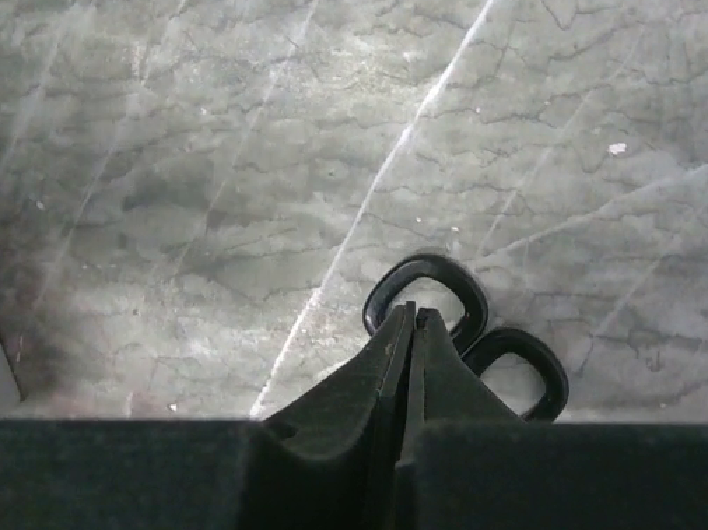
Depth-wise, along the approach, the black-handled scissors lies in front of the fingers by 8 mm.
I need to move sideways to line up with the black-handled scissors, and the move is 17 mm to the right.
